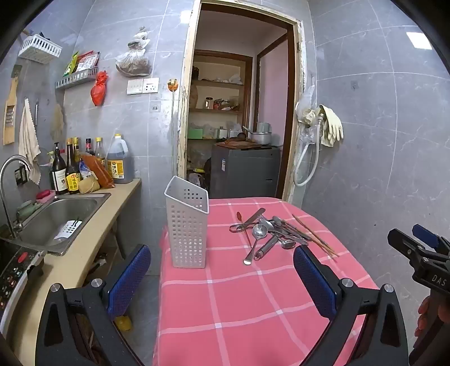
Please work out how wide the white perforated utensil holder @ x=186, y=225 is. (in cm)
Around 7.1 cm, I'd say.
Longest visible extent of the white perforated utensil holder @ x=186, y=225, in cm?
19.1 cm or so.
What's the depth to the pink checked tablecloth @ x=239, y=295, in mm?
Looks like 273 mm.
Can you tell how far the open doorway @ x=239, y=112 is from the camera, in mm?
It's 2093 mm away.
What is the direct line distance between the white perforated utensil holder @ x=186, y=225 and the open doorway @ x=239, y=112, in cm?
Around 215.3 cm.
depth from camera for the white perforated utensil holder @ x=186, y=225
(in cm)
Somewhere near 30.0 cm.
